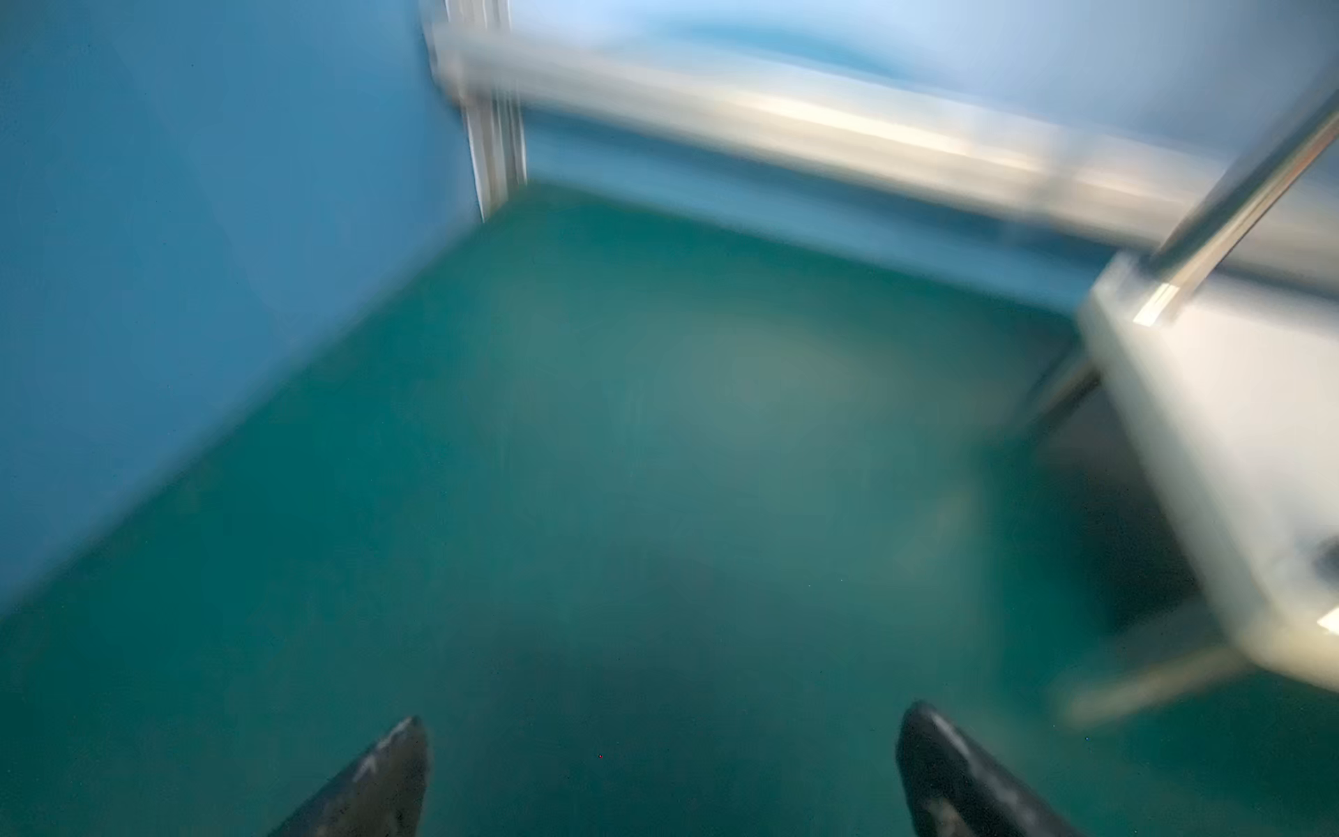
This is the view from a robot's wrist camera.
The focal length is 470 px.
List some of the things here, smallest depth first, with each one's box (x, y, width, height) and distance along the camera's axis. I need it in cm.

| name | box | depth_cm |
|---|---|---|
| metal frame | [1016, 342, 84, 95] | 26.9 |
| metal frame | [425, 16, 914, 271] | 29.1 |
| metal frame | [425, 0, 102, 219] | 36.2 |

